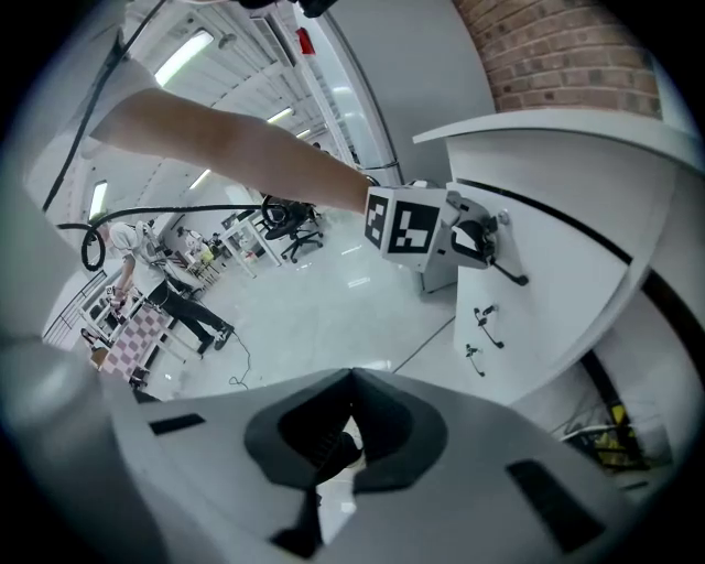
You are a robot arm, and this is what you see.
**Tell me how far it is between the surface at (261,274) and the surface at (361,262). Report lengths in centimetres. Just the number.**
161.6

**Give the depth of the surface at (268,289) relative to the camera. Report lengths in centimetres. Just the number.**
179.9

**how far is the surface at (443,143) from the surface at (213,383) in real life
Report lengths in centimetres. Just the number.**
209.4

**Kindly provide the distance between the surface at (268,289) and the surface at (462,257). Report lengths in centimetres. Just the number.**
196.0

**In this image, is the surface at (361,262) over 60 cm away from the camera? True or false?**
true

